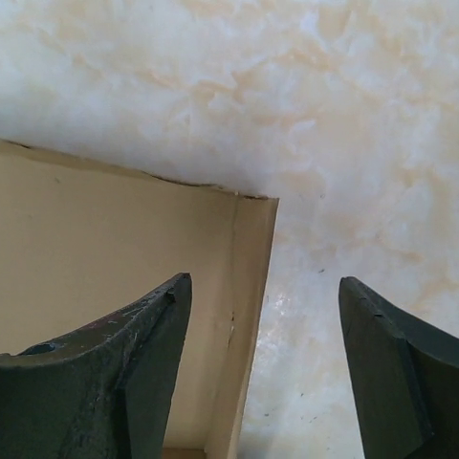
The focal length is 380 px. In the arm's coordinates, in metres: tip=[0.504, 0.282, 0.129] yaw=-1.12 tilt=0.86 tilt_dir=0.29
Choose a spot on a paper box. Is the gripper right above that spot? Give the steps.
Paper box: pixel (72, 236)
Spot straight below the gripper: (234, 258)
Error right in the image ≈ -0.100 m
Error up in the image ≈ 0.014 m
Image right, in the arm's axes = (cos(yaw), sin(yaw)) = (cos(-1.12), sin(-1.12)) = (0.436, -0.900)
Image up, in the arm's axes = (-sin(yaw), cos(yaw)) = (0.900, 0.436)
Move = error right × image right + error up × image up = -0.100 × (0.436, -0.900) + 0.014 × (0.900, 0.436) = (-0.031, 0.096) m
New position = tip + move = (0.504, 0.282) + (-0.031, 0.096) = (0.473, 0.378) m
Length of the move = √((-0.031)² + 0.096²) = 0.101 m
Lined up (within 0.02 m)? 0.101 ≥ 0.02, so no
